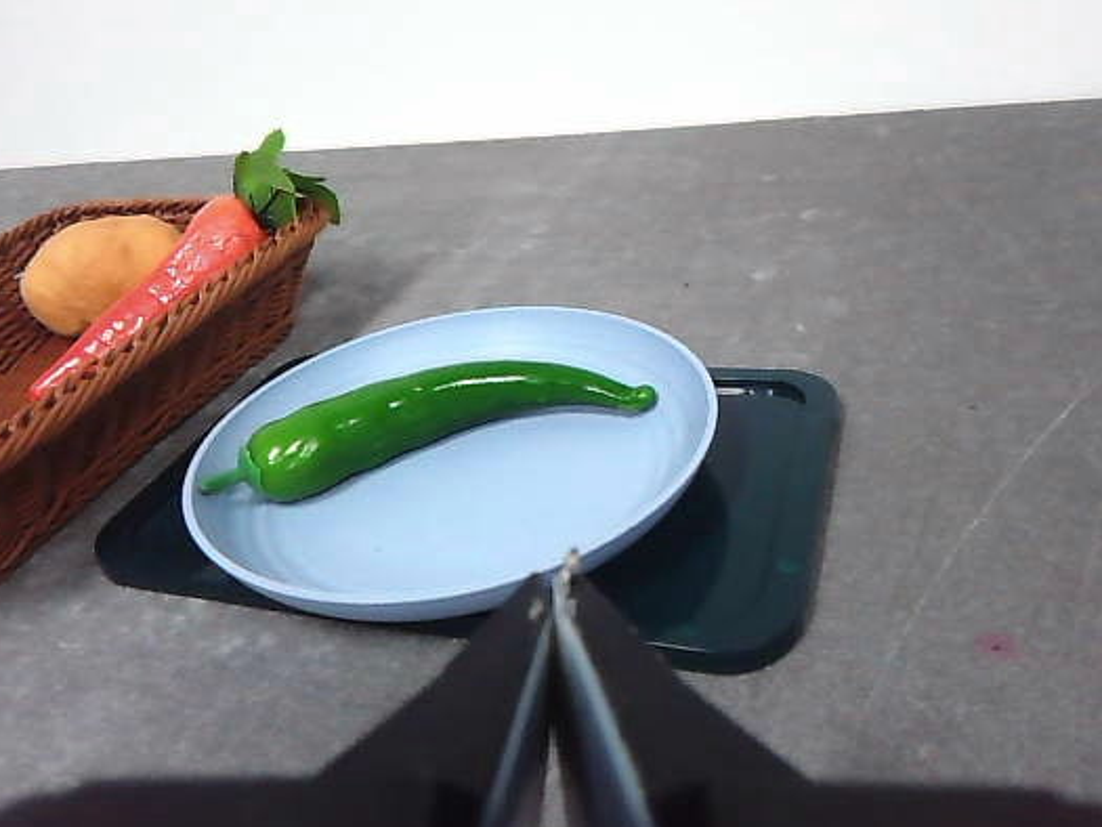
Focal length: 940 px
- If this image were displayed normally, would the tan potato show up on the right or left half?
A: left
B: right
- A: left
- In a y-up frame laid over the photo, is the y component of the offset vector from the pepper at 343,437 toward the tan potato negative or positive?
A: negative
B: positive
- B: positive
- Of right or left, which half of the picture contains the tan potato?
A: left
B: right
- A: left
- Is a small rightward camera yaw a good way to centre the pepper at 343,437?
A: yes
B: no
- B: no
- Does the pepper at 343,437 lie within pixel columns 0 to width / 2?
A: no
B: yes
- B: yes
